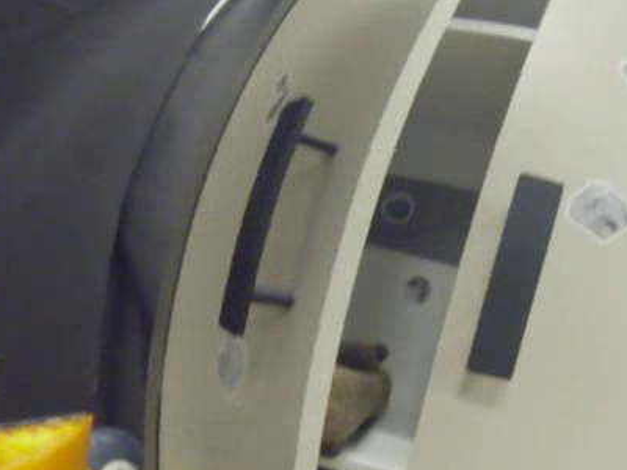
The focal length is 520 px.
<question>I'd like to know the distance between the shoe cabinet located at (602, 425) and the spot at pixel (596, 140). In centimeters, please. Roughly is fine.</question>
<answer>approximately 23 cm</answer>
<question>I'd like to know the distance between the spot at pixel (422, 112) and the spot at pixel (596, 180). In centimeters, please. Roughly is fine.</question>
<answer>approximately 43 cm</answer>
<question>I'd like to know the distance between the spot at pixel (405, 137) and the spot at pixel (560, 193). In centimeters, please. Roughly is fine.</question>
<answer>approximately 46 cm</answer>
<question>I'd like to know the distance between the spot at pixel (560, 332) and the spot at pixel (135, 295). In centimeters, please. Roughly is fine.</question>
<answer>approximately 74 cm</answer>
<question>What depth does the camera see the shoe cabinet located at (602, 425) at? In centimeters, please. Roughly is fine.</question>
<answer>approximately 28 cm</answer>
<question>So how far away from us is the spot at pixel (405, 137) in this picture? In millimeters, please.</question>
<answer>approximately 751 mm</answer>
